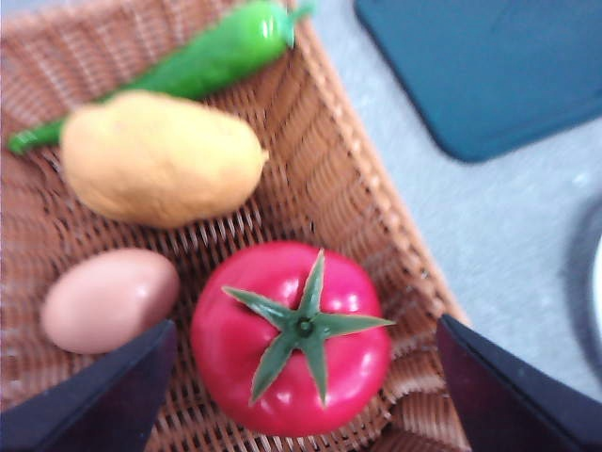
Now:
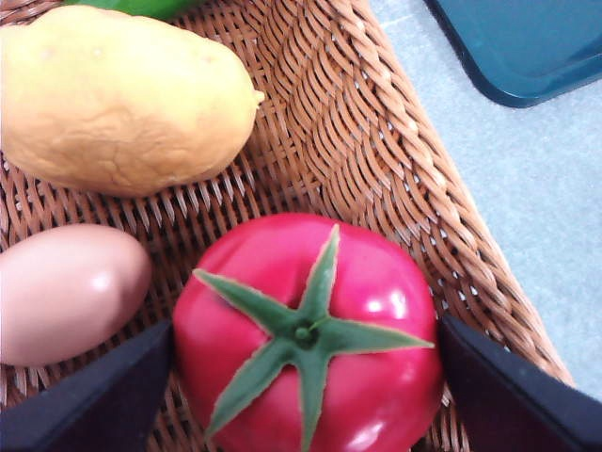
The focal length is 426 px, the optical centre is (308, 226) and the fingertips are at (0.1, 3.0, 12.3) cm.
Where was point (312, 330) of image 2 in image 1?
[310, 323]
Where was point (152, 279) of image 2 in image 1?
[179, 290]
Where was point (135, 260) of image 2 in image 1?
[169, 274]
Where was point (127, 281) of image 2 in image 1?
[161, 290]
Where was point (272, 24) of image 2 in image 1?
[277, 103]
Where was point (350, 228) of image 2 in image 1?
[332, 253]
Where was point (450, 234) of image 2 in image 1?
[402, 257]
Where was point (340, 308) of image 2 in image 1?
[327, 307]
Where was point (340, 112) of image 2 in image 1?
[325, 169]
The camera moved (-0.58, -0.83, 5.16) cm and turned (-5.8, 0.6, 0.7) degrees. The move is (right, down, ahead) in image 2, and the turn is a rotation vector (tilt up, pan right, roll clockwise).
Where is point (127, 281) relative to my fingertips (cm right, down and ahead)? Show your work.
Match in image 1: (161, 290)
Lens distortion: small
Without the rotation = (161, 290) rotated by (5.8, -0.6, -0.7) degrees = (158, 248)
Parallax in y = 248 - 281 = -33 px
Pixels from centre = 248 - 226 = 22 px
Depth = (focal length * move down - pixels from centre * move ahead) / parallax = (426 * (-0.83) - 22 * 5.16) / (-33) = (-353.58 - 113.52) / (-33) = -467.1 / (-33) = 14.2 cm
Right of the camera = (x - centre x) * depth / focal length = (127 - 308) * 14.2 / 426 = -6.0 cm
Down from the camera = (y - centre y) * depth / focal length = (281 - 226) * 14.2 / 426 = 1.8 cm
Offset = (right, down, depth) - fingertips = (-6.0, 1.8, 14.2) - (0.1, 3.0, 12.3) = (-6.1, -1.2, 1.9) cm
Between the fingers? no
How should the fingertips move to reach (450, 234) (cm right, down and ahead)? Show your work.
Match in image 1: (402, 257)
Lens distortion: small
Without the rotation = (402, 257) rotated by (5.8, -0.6, -0.7) degrees = (397, 213)
Parallax in x = 397 - 450 = -53 px
Pixels from centre = 397 - 308 = 89 px
Depth = (focal length * move right - pixels from centre * move ahead) / parallax = (426 * (-0.58) - 89 * 5.16) / (-53) = (-247.08 - 459.24) / (-53) = -706.32 / (-53) = 13.3 cm
Right of the camera = (x - centre x) * depth / focal length = (450 - 308) * 13.3 / 426 = 4.4 cm
Down from the camera = (y - centre y) * depth / focal length = (234 - 226) * 13.3 / 426 = 0.2 cm
Offset = (right, down, depth) - fingertips = (4.4, 0.2, 13.3) - (0.1, 3.0, 12.3) = (4.3, -2.8, 1.0) cm
Between the fingers? no
